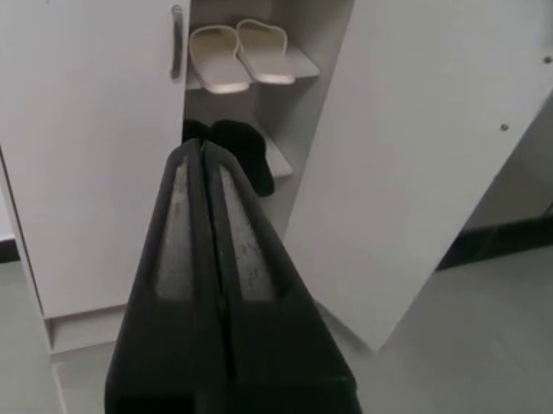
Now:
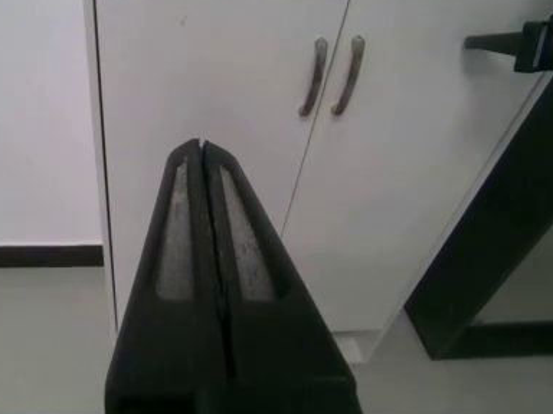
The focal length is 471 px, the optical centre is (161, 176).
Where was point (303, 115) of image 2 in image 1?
[174, 78]
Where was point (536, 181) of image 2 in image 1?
hidden
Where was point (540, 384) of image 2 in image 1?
[427, 300]
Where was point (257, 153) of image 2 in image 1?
[140, 118]
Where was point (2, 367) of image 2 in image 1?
out of view
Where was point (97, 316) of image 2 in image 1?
[25, 308]
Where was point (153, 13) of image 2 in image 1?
out of view
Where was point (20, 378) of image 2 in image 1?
out of view
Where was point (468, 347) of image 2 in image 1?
hidden
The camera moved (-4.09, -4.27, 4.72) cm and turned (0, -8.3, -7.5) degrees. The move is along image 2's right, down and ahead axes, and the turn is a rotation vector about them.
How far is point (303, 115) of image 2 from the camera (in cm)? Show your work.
Same point in image 1: (174, 78)
Lens distortion: small
With the camera's turn undone = (174, 78) rotated by (0, 8.3, 7.5) degrees = (256, 83)
Disparity in x = 256 − 303 = -47 px
Pixels from centre = 256 − 161 = 95 px
Depth = (focal length × move right − pixels from centre × move ahead) ÷ disparity = (471 × (-4.09) − 95 × 4.72) ÷ (-47) = (-1926.39 − 448.4) ÷ (-47) = -2374.79 ÷ (-47) = 50.5 cm
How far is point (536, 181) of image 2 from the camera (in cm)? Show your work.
Same point in image 1: hidden, so can't triangulate
Estimated depth ≈ 66.0 cm
